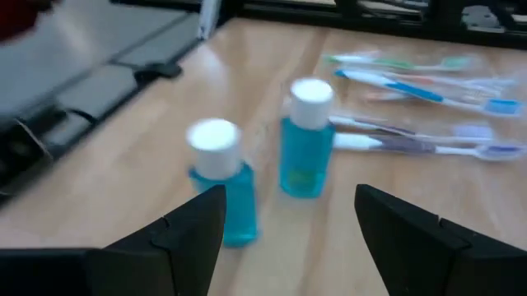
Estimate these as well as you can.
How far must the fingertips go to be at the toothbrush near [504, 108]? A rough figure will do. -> about 0.27 metres
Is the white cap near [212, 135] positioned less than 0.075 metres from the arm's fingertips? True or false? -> true
